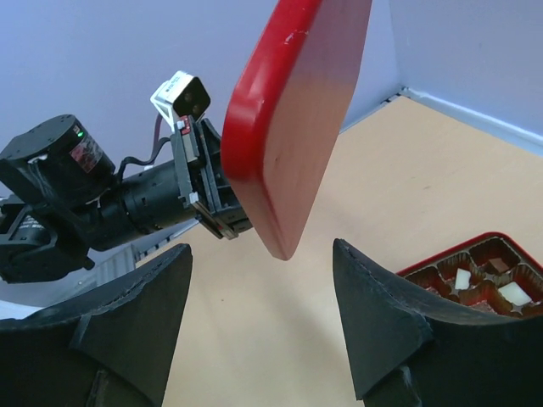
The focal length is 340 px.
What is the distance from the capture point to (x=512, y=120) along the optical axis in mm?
578

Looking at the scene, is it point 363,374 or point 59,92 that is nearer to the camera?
point 363,374

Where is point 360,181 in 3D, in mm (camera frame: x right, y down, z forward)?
(163, -46, 630)

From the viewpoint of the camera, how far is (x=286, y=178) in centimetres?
14.3

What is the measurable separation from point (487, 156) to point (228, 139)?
0.587m

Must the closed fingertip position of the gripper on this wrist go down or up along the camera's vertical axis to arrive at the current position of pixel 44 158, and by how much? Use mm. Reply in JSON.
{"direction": "up", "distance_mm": 53}

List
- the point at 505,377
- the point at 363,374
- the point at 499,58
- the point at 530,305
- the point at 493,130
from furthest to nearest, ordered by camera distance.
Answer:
the point at 493,130, the point at 499,58, the point at 530,305, the point at 363,374, the point at 505,377

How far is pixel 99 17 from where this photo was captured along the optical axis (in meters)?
0.522

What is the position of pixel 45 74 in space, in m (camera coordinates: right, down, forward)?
(-0.366, -0.212, 0.532)

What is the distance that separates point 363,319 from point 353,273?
0.054 ft

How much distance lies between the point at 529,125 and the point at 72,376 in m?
0.699

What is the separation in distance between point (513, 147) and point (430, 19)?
0.928ft

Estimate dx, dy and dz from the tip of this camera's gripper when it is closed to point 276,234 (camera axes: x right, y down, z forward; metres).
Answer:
(0.007, -0.005, 0.022)

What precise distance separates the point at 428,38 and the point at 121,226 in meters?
0.663

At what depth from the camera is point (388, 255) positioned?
0.505 meters

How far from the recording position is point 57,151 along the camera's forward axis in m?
0.238

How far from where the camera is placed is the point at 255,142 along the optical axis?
0.342 ft

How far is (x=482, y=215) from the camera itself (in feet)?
1.603

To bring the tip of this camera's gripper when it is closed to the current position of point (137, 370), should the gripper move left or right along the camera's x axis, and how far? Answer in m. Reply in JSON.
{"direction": "left", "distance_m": 0.032}

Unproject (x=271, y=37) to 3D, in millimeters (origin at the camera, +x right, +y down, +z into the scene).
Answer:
(0, -54, 107)

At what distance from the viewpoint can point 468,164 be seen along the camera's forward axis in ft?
1.836

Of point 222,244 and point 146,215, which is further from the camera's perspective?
point 222,244

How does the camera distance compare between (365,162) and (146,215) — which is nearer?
(146,215)

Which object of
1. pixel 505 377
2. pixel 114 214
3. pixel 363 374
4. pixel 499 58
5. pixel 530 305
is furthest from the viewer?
pixel 499 58

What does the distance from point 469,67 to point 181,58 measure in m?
0.519

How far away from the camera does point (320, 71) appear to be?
13.9 cm

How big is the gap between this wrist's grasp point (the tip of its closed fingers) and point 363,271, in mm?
56
